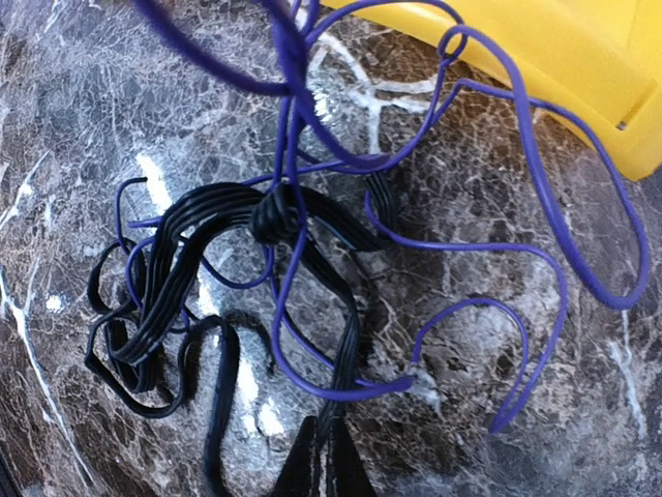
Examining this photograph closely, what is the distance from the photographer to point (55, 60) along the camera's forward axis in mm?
164

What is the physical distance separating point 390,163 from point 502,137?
0.131ft

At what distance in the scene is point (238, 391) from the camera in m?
0.12

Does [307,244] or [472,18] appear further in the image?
[307,244]

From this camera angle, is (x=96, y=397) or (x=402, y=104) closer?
(x=402, y=104)

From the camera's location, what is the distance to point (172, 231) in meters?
0.09

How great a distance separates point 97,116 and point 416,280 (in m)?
0.17

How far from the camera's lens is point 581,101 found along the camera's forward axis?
68mm

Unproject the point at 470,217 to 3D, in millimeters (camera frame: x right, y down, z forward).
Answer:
(47, -10, 106)

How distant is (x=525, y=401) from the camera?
9.7 centimetres

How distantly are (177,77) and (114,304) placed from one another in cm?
10.3

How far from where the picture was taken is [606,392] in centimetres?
8.9

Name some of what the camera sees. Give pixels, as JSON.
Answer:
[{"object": "thin purple-looking cable", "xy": [486, 246]}, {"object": "black cable", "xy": [198, 260]}]

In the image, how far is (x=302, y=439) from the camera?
77mm

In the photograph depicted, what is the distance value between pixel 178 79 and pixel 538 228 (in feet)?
0.50

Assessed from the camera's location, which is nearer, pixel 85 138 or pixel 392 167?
pixel 392 167

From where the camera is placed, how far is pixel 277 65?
12.5cm

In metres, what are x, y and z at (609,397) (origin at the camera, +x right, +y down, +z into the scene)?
(0.102, 0.052, 0.089)
